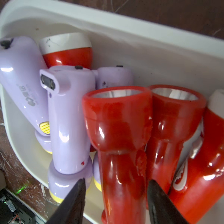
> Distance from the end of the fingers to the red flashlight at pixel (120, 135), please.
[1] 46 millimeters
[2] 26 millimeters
1
